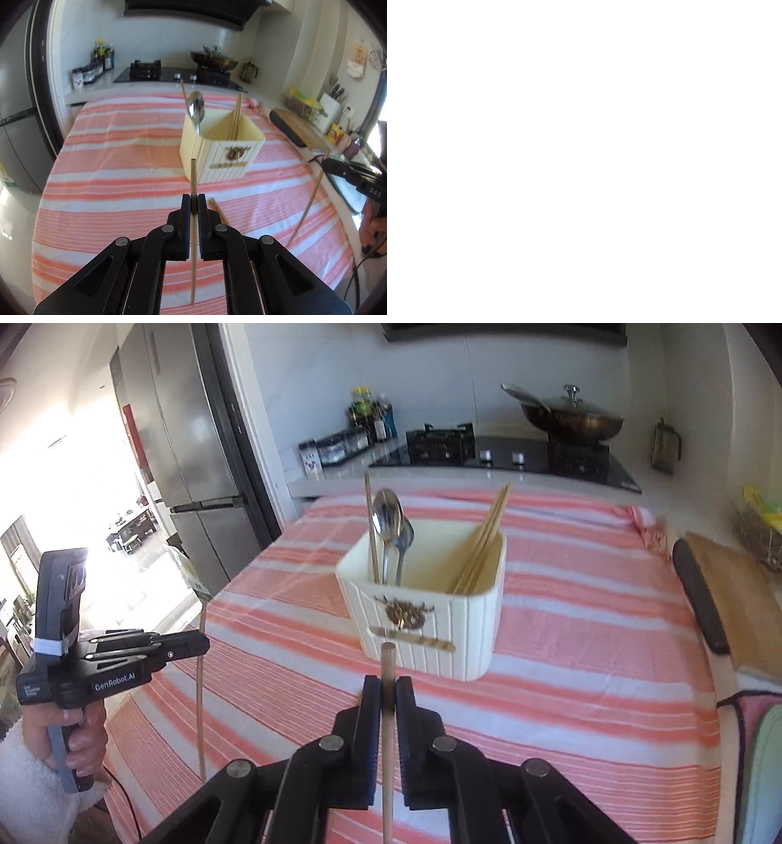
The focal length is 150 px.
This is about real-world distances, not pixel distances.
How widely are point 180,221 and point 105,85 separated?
74.1 cm

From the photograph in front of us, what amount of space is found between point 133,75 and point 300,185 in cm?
93.7

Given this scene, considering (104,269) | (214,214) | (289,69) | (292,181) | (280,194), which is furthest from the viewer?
(289,69)

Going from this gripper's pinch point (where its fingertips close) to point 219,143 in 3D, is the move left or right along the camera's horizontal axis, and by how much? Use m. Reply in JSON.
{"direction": "right", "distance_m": 0.048}

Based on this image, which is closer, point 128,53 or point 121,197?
point 121,197

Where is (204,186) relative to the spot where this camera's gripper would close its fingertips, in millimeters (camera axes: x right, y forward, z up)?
(28, 207, -24)

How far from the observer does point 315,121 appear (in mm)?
719

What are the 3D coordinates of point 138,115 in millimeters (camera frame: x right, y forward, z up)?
(-192, 497, 160)

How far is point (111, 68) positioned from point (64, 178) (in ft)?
3.12

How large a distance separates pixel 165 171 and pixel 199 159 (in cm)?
9.9

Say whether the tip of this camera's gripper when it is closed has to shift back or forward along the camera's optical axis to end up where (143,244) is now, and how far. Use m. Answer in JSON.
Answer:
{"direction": "back", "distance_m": 0.070}

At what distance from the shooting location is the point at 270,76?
2.847ft

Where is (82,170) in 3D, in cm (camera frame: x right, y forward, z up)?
(-27.1, 29.5, -2.5)

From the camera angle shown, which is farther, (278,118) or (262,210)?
(278,118)

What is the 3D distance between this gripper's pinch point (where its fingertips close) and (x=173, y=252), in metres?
0.07

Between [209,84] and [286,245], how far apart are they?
2.607ft

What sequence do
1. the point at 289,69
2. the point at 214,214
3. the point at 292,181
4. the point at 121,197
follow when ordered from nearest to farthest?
the point at 214,214 < the point at 121,197 < the point at 292,181 < the point at 289,69

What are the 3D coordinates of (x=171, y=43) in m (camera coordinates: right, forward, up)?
(-0.163, 0.874, 0.883)

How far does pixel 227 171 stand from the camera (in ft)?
1.08

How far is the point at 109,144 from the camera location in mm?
374

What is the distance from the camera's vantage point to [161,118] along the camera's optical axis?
0.50 m

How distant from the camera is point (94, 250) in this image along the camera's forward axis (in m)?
0.19

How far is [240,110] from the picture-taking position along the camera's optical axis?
36.3 cm

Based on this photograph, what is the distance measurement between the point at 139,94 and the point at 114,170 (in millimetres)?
406

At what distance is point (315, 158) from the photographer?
42.6 centimetres

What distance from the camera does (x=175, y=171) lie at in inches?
13.90
